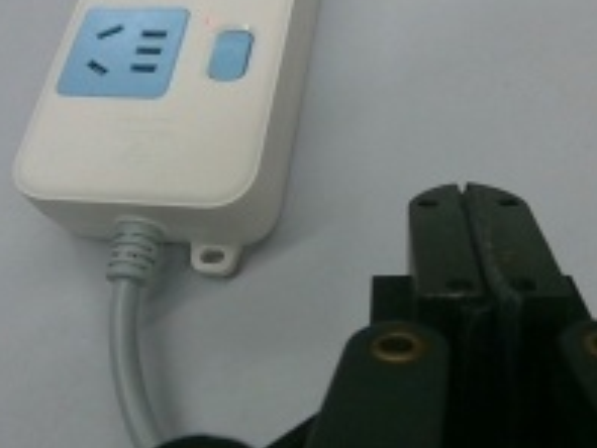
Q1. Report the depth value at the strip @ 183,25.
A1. Somewhere near 8.2 in.

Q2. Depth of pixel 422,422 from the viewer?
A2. It's roughly 2.4 in from the lens.

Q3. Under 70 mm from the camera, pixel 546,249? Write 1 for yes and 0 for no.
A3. 0

